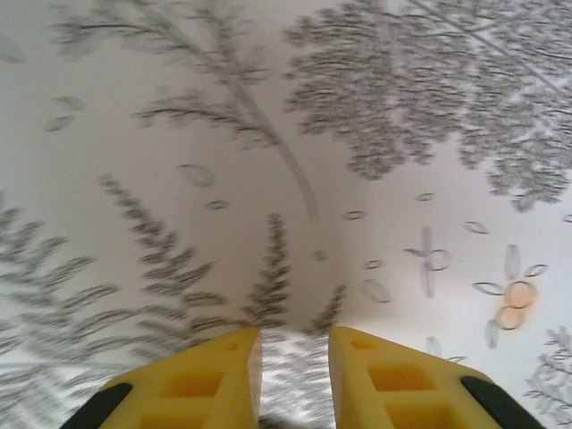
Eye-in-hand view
Can you tell how far point column 362, row 83 is from the camera?
(A) 0.093 metres
(B) 0.138 metres
A
Straight-line distance, point column 113, row 275 to point column 494, row 306?
(A) 0.055 metres
(B) 0.112 metres
(C) 0.227 metres
(D) 0.027 metres
B
Is point column 494, row 306 in excess of 0.06 metres from the lens?
(A) No
(B) Yes
B
I need to know: is point column 130, row 131 over 0.04 metres from the camera?
(A) No
(B) Yes
B
How far back from the lens is point column 543, row 33?
(A) 0.641 metres
(B) 0.184 metres
(C) 0.343 metres
(D) 0.099 metres
D
Determine the distance from point column 362, row 83 to point column 48, row 396.
(A) 0.070 metres
(B) 0.118 metres
B
